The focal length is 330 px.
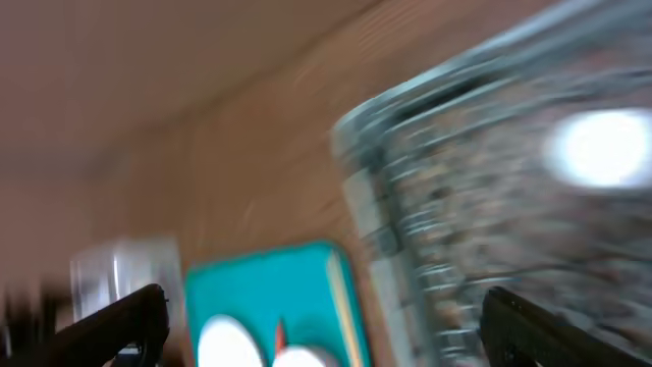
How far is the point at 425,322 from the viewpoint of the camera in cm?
41.3

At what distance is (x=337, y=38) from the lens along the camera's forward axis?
1.644 feet

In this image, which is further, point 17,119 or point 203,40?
point 17,119

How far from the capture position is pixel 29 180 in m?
0.834

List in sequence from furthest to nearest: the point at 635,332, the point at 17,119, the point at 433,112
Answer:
the point at 17,119, the point at 433,112, the point at 635,332

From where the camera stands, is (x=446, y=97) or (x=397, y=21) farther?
(x=397, y=21)

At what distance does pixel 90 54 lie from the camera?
0.425 meters

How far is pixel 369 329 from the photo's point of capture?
46.4cm

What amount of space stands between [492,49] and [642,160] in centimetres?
17.4

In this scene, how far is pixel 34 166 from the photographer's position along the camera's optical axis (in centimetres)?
75.2

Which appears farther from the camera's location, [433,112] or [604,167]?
[433,112]

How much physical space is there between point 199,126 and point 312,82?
0.987 feet

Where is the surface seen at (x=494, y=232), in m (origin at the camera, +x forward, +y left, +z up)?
(0.373, -0.195, -0.058)

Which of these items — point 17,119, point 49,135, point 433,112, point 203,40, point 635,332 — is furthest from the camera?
point 49,135

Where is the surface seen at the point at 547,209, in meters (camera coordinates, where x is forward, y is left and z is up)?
(0.344, -0.236, -0.029)

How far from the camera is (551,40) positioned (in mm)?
297

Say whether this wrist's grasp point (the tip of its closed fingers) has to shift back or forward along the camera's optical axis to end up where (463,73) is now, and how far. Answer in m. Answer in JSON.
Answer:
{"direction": "forward", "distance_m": 0.223}

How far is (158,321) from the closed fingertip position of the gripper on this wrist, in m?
0.046

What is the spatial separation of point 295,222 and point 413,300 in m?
0.222

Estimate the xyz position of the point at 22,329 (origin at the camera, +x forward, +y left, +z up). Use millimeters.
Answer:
(490, 448, -220)

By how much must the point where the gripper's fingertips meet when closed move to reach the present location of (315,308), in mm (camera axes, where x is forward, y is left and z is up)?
(422, 12, -163)

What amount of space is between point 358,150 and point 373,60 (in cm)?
14.6

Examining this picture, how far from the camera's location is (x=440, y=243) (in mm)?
408

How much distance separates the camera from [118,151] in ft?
2.509

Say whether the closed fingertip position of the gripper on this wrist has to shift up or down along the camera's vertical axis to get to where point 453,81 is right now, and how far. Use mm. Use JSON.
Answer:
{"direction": "up", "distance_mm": 134}

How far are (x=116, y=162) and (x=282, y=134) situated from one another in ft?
1.764

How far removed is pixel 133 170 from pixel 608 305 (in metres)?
0.954
